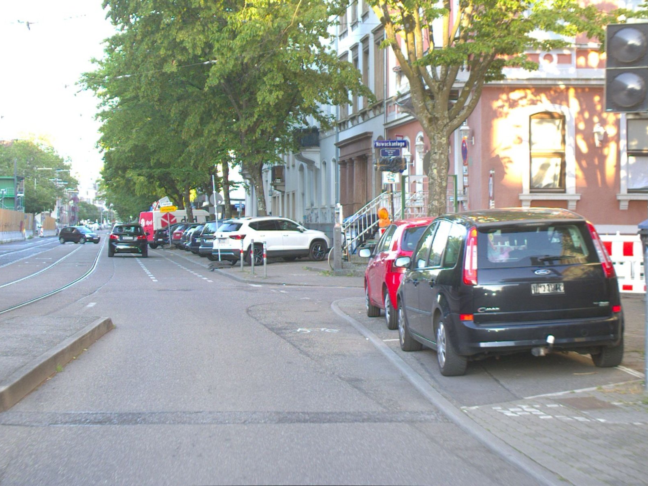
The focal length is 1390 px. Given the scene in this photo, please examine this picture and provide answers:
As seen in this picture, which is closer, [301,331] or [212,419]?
[212,419]

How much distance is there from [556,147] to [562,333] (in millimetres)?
22984

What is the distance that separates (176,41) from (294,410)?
3524cm

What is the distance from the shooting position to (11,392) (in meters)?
10.9

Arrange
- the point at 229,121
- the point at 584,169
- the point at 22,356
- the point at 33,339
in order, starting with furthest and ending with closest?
1. the point at 229,121
2. the point at 584,169
3. the point at 33,339
4. the point at 22,356

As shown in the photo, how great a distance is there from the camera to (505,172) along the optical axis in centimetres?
2957

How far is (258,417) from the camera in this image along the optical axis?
10749 mm

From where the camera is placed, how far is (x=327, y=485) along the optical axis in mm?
8030

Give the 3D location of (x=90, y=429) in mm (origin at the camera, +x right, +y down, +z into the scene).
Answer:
(-1697, 1348, 10087)

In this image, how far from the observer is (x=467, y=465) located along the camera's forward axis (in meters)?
8.89

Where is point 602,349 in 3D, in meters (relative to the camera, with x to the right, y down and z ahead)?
(2.63, 1.00, 13.15)

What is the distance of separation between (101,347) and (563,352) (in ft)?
19.2

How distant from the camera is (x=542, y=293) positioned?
1276 centimetres

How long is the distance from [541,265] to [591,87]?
75.2 feet

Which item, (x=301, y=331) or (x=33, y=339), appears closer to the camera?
(x=33, y=339)

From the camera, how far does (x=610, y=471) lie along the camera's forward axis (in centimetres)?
843

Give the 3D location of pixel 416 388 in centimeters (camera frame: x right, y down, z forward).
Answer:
(87, 135, 1297)

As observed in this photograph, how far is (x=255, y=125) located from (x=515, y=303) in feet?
111

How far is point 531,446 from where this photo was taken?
9401mm

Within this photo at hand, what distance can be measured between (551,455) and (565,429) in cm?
110

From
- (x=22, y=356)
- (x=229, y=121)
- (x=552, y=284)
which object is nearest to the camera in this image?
(x=552, y=284)

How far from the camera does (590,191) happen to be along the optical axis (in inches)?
1381
